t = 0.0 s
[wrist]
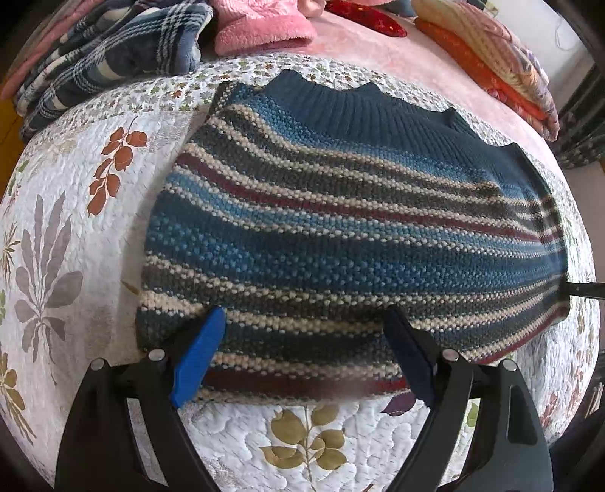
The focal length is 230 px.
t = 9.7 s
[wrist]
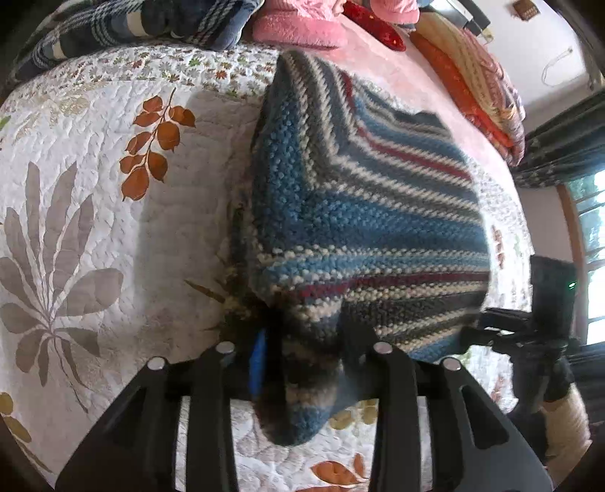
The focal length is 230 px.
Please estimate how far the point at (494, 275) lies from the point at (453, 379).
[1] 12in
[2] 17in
[2]

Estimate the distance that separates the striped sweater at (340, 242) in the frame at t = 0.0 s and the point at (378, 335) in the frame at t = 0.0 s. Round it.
2in.

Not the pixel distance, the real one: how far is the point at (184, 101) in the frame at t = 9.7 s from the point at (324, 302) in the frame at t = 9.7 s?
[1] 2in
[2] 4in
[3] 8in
[3]

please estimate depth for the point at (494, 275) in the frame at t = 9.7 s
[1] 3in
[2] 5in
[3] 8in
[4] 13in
[4]

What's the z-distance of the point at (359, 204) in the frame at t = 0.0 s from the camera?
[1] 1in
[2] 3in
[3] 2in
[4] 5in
[4]

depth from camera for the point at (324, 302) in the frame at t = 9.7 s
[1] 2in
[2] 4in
[2]

